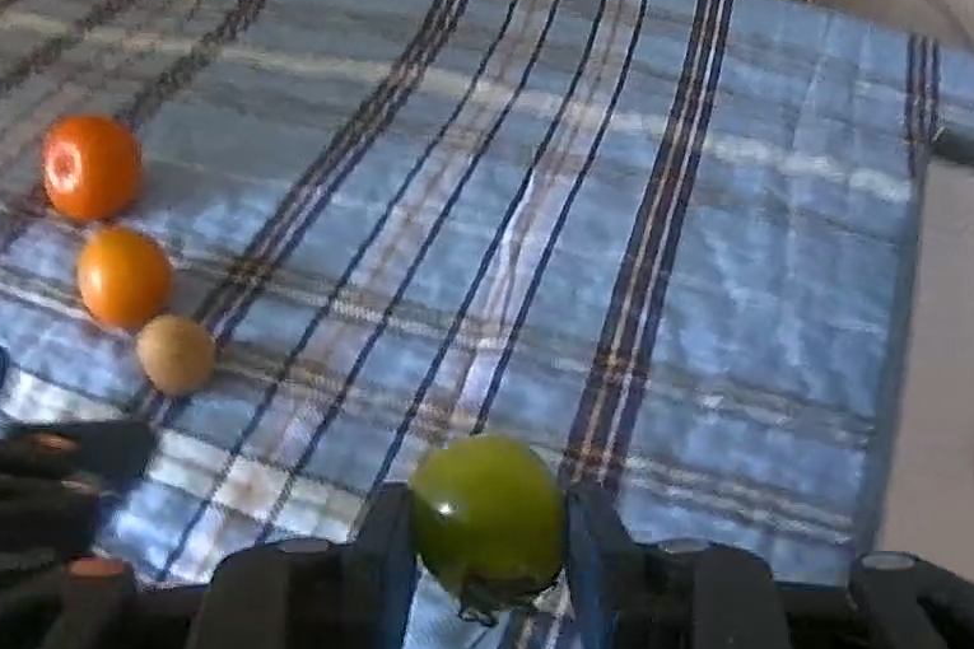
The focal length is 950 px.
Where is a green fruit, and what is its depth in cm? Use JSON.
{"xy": [487, 526], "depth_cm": 13.4}
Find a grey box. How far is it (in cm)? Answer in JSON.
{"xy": [904, 384], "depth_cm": 21.5}
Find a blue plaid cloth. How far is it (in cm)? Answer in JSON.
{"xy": [469, 206], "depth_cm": 33.9}
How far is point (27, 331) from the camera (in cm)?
28.4
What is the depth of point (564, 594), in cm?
21.9
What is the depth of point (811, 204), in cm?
34.7
